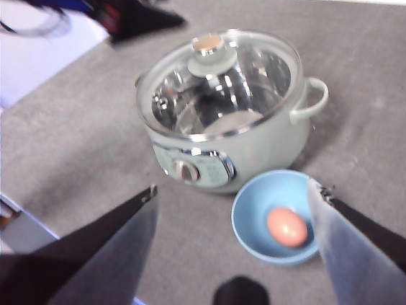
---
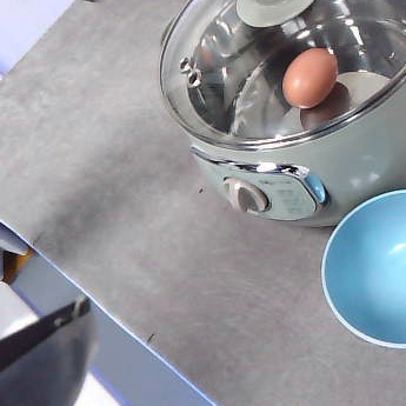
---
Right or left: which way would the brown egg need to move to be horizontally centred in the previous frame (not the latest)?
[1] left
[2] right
[1] left
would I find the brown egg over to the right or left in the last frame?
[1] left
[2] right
[2] right
